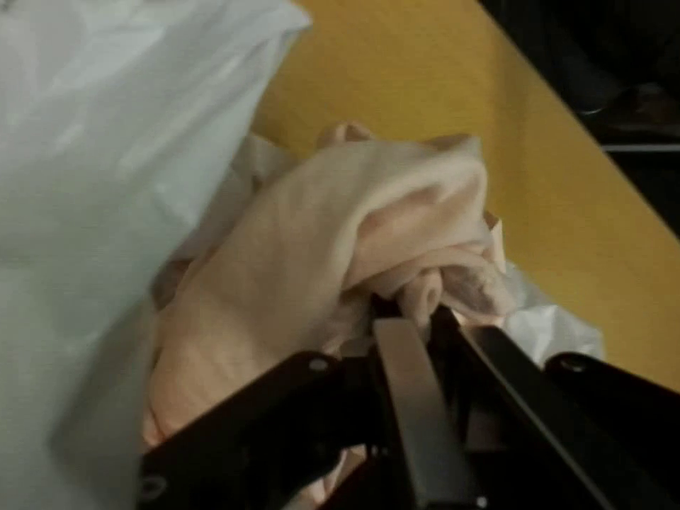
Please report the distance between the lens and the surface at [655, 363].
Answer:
66.6 centimeters from the camera.
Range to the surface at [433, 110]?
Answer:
Estimated at 37.5 centimeters.
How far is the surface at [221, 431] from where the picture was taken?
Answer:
The surface at [221, 431] sits about 9.3 centimeters away.
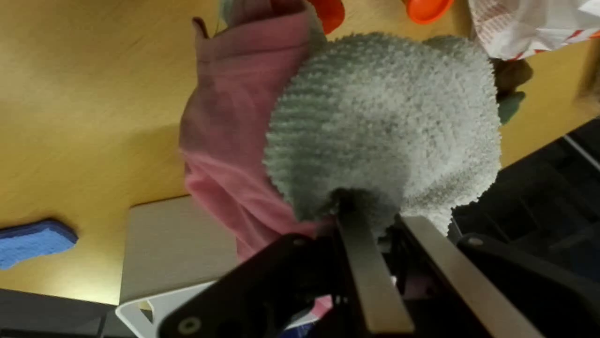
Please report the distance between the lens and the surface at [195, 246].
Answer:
47.8 centimeters from the camera.
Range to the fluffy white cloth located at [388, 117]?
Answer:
Estimated at 12.7 centimeters.
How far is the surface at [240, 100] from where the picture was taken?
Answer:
The surface at [240, 100] sits about 14.9 centimeters away.
